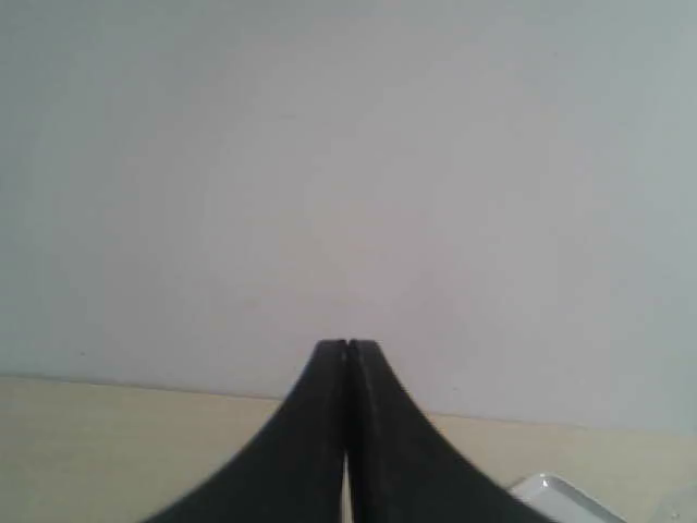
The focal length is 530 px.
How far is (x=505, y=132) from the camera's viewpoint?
514 millimetres

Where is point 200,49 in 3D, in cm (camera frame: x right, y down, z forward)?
(-12.6, -16.3, 46.9)

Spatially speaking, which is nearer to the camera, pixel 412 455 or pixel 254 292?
pixel 412 455

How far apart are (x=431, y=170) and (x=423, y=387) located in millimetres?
235

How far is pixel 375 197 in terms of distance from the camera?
51.8 cm

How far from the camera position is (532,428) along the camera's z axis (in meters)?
0.599

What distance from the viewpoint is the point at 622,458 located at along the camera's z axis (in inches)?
22.74

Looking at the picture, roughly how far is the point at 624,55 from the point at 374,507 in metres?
0.548

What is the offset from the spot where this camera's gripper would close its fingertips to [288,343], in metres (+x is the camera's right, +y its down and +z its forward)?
(-0.062, 0.078, 0.433)

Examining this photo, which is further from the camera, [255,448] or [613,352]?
[613,352]

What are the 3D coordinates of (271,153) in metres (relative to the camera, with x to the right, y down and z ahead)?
(-0.069, -0.078, 0.498)

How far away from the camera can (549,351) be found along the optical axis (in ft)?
1.896

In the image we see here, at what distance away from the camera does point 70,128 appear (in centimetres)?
47.6

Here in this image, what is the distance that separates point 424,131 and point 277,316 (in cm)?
23.3

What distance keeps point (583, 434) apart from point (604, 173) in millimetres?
295

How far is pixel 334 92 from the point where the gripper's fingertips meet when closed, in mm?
405

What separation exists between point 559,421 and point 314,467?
61.1 centimetres

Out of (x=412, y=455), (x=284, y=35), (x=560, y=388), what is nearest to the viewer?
(x=412, y=455)

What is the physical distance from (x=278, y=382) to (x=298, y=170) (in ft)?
0.742

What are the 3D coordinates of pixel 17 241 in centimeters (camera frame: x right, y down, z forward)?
(-30.2, 0.4, 49.9)

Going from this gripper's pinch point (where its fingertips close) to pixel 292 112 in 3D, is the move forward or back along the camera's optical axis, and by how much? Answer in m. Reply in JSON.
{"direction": "forward", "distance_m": 0.372}

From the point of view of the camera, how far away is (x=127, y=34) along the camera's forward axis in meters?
0.459

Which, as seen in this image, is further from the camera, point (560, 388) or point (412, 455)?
point (560, 388)

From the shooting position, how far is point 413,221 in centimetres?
52.8

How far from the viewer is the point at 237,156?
496 millimetres

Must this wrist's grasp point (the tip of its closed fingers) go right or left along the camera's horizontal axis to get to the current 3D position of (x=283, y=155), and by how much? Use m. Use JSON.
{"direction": "left", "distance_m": 0.060}

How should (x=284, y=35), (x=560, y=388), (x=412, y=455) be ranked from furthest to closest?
1. (x=560, y=388)
2. (x=284, y=35)
3. (x=412, y=455)
